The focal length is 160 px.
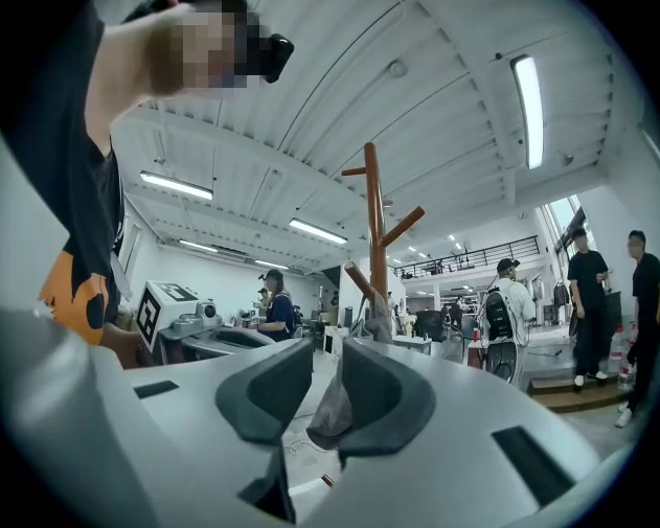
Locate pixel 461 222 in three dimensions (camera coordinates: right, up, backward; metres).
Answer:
(2.404, 0.752, -2.315)

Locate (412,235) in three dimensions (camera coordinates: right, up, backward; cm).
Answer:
(173.3, 58.8, -304.4)

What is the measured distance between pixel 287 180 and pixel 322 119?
1.02m

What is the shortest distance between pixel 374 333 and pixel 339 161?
1.99 metres

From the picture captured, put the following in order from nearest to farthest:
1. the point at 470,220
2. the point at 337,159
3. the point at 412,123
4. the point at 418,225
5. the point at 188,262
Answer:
the point at 412,123 < the point at 337,159 < the point at 470,220 < the point at 418,225 < the point at 188,262

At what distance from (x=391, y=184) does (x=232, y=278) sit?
4.88 m

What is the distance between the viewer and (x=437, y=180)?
5.673ft

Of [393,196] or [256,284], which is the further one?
[256,284]

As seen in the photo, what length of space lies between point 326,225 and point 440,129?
2.50m

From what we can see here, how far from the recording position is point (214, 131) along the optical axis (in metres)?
1.13

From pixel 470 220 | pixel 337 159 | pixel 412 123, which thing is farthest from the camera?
pixel 470 220

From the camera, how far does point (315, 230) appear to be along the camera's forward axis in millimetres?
2616

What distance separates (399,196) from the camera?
7.103ft

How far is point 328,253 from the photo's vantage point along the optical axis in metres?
4.28

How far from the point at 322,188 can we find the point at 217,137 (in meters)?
1.41

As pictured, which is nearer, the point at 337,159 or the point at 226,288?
the point at 337,159

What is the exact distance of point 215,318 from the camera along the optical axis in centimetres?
18.3

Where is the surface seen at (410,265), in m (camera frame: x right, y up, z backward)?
(2.578, -0.042, -4.711)

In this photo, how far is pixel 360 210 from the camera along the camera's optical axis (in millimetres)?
2509

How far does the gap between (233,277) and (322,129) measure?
15.380 feet

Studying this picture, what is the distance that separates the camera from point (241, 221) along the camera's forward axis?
3.05 metres

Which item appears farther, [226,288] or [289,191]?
[226,288]

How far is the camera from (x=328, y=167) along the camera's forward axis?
179.0 centimetres
